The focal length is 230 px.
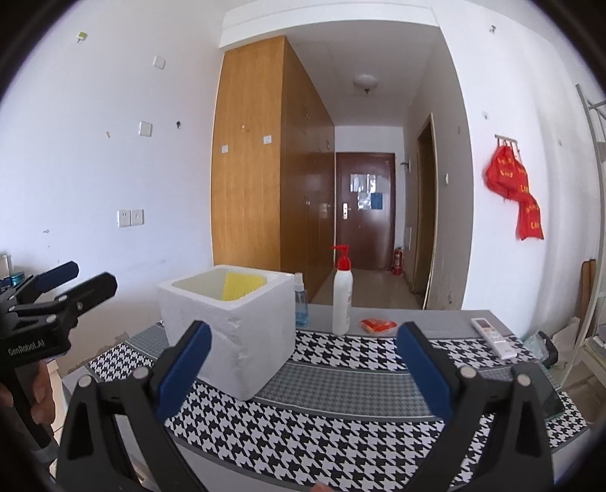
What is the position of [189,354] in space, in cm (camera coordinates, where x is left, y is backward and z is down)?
(4.7, -8.3, 4.0)

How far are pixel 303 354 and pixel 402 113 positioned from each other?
3.634 m

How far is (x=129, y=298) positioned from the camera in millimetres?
1014

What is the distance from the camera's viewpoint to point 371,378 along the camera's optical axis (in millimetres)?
345

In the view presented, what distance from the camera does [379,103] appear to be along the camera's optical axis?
8.405 feet

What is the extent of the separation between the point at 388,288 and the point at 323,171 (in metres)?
1.789

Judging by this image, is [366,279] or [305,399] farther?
[366,279]

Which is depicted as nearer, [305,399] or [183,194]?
[305,399]

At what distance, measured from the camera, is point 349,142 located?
3633 mm

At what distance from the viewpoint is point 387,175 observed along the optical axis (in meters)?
3.573

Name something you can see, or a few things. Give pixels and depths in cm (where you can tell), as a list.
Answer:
- sleeve (242, 286): 37.4 cm
- dark phone (542, 390)
- orange packet (378, 324): 49.5 cm
- white remote (492, 337): 37.0 cm
- small blue spray bottle (300, 305)
- box (231, 322): 26.0 cm

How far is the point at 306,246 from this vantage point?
7.460 ft

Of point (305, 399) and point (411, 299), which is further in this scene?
point (411, 299)

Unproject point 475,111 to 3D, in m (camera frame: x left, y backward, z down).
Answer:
(-1.101, -0.952, -0.937)

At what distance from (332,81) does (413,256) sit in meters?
2.456

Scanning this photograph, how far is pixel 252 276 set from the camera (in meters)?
0.385

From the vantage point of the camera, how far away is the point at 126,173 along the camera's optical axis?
0.921m

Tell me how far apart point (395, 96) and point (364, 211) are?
1.999 metres
